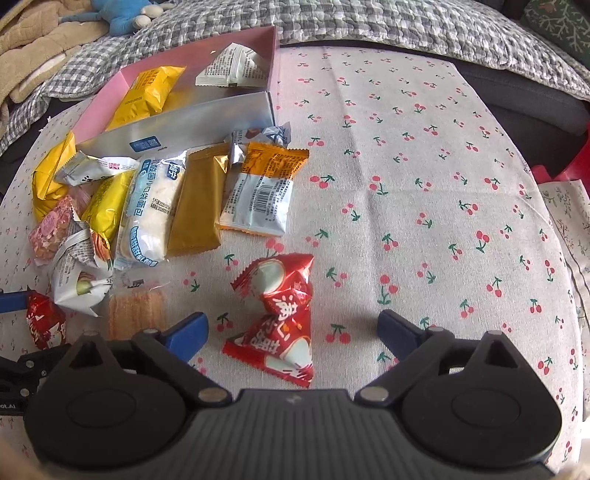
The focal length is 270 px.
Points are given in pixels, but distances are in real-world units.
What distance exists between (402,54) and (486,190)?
0.855ft

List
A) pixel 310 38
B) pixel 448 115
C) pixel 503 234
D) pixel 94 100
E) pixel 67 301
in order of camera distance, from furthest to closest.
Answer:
pixel 310 38 → pixel 94 100 → pixel 448 115 → pixel 503 234 → pixel 67 301

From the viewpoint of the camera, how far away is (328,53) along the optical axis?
0.981ft

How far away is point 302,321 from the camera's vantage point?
13.8cm

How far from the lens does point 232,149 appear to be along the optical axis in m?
0.20

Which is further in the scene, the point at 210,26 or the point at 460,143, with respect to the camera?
the point at 210,26

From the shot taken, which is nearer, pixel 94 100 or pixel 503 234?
pixel 503 234

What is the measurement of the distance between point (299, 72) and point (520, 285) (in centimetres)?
31.3

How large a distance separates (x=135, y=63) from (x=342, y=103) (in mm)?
318

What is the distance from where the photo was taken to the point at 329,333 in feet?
0.49

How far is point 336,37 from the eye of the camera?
0.29m

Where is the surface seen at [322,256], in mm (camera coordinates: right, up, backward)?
(18, -3, -173)

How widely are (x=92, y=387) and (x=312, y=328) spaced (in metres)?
0.12

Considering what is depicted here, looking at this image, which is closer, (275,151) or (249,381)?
(249,381)

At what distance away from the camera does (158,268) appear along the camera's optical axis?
0.18 meters

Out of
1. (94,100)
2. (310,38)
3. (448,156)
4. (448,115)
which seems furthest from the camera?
(310,38)

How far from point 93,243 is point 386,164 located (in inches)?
8.64

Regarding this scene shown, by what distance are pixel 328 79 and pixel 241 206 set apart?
0.20 metres

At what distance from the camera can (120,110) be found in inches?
9.10

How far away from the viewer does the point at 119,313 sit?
14.8cm

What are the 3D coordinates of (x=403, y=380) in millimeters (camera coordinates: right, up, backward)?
(28, -32, -59)

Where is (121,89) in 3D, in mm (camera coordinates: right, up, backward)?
(-263, 247, -305)

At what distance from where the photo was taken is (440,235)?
171mm
